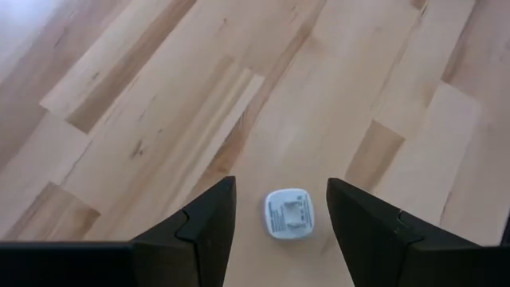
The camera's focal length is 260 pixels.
the small white square plug aperture needed = 30 mm
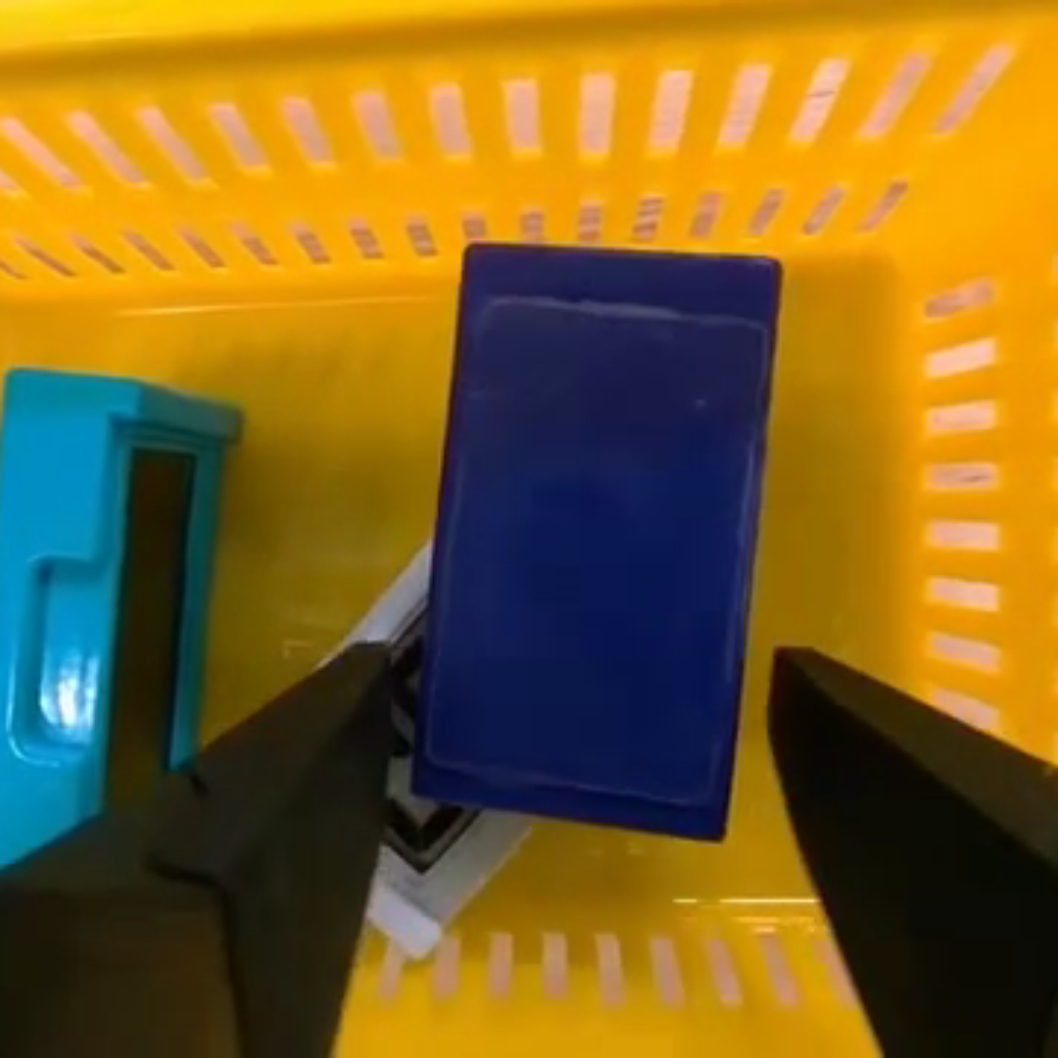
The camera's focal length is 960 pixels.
the dark blue block aperture needed = 31 mm
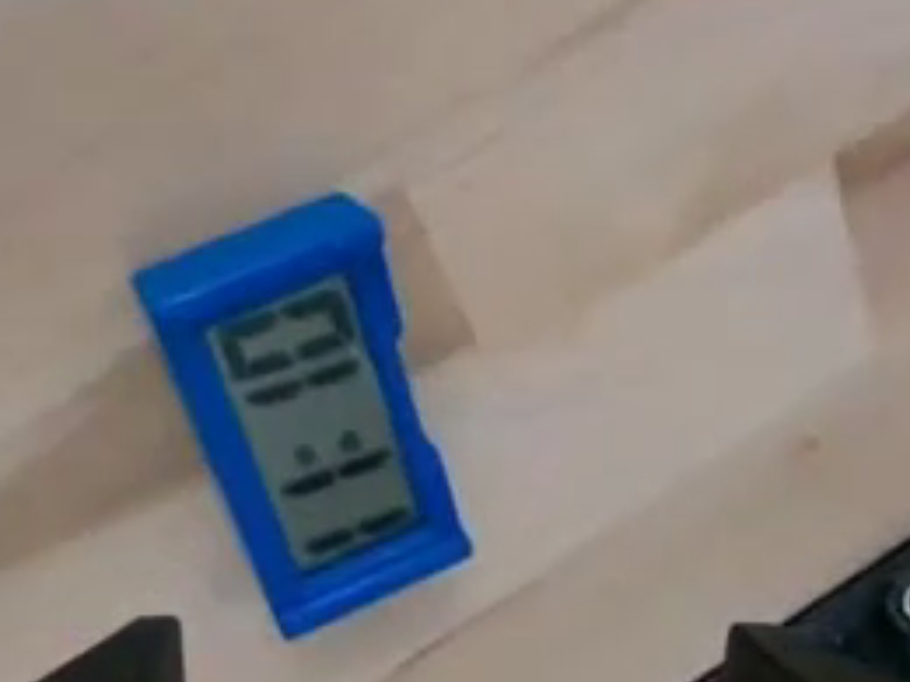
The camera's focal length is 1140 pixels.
the flat blue block aperture needed = 32 mm
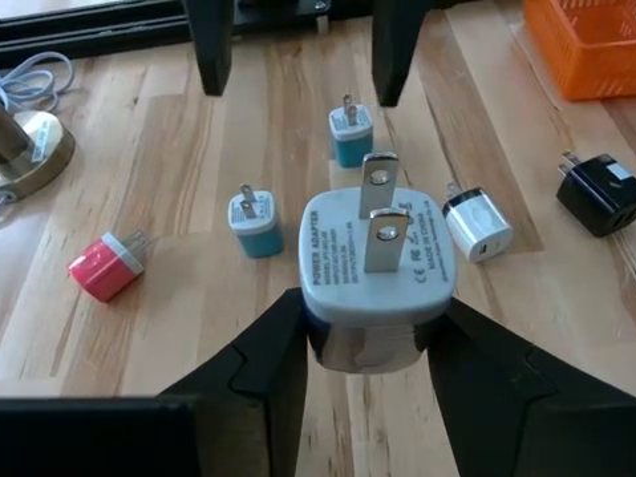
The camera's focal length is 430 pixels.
the red plug @ (106, 261) aperture needed = 34 mm
